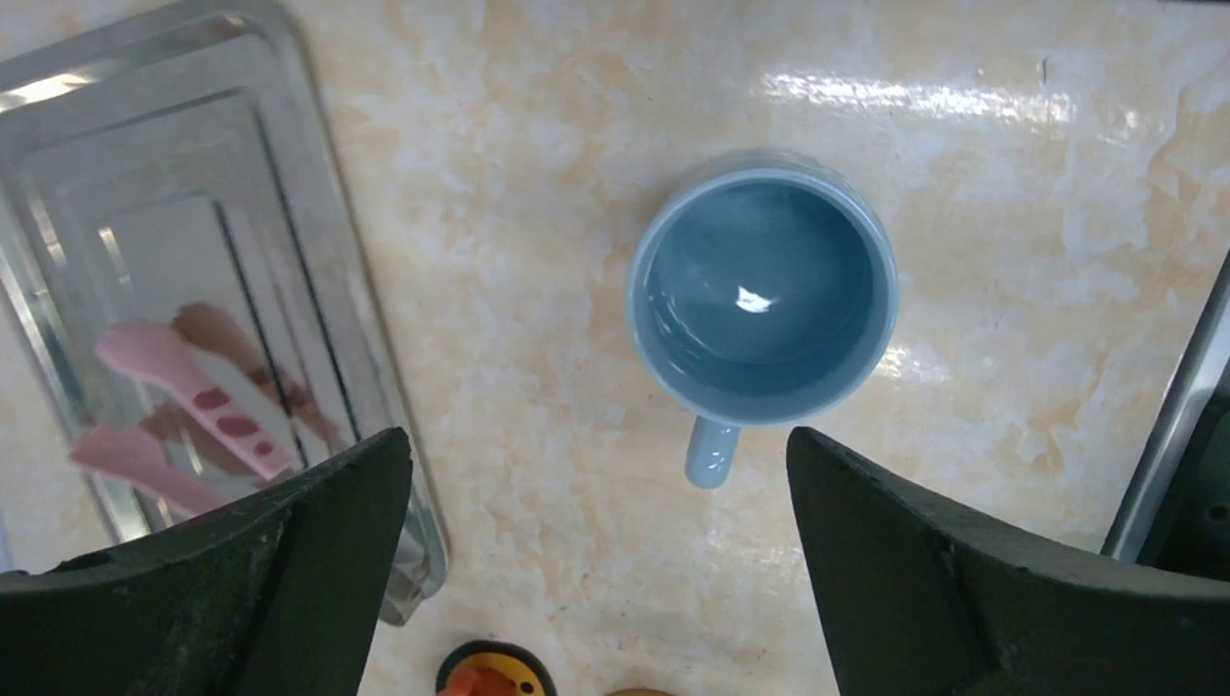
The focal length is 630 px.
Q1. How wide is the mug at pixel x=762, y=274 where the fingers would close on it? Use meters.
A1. Approximately 0.090 meters.

